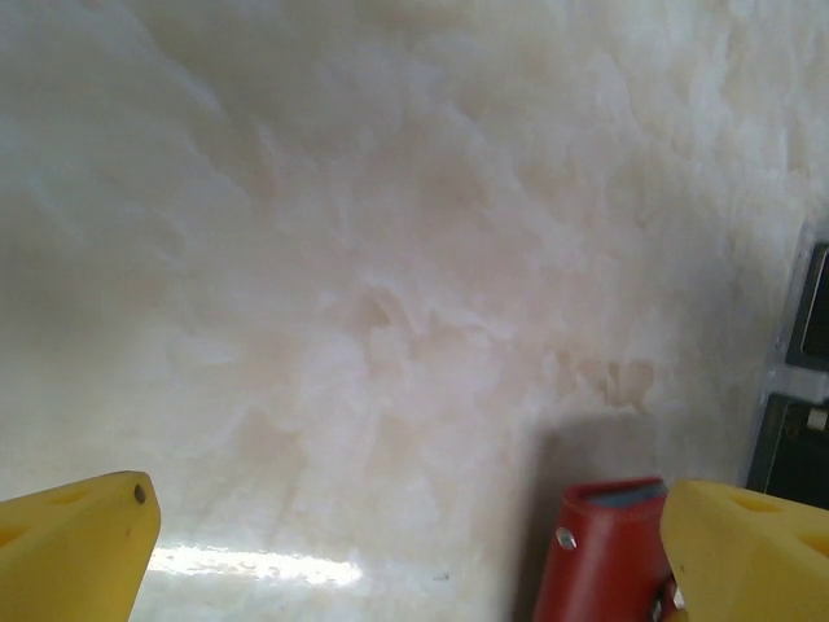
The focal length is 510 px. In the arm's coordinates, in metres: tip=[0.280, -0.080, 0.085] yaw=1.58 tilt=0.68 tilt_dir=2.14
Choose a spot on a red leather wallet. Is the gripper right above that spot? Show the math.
Red leather wallet: at (605, 573)
Going straight down, the gripper lands at: (273, 404)
Error right in the picture ≈ 0.111 m
Error up in the picture ≈ -0.074 m
Picture right, in the arm's axes = (cos(yaw), sin(yaw)) = (cos(1.58), sin(1.58)) = (-0.009, 1.000)
Picture up, in the arm's axes = (-sin(yaw), cos(yaw)) = (-1.000, -0.009)
Move = error right · picture right + error up · picture up = 0.111 · (-0.009, 1.000) + (-0.074) · (-1.000, -0.009) = (0.073, 0.112) m
New position = tip + move = (0.280, -0.080) + (0.073, 0.112) = (0.353, 0.032) m
Distance to move = √(0.073² + 0.112²) = 0.134 m
Lined up (within 0.02 m)? 0.134 ≥ 0.02, so no
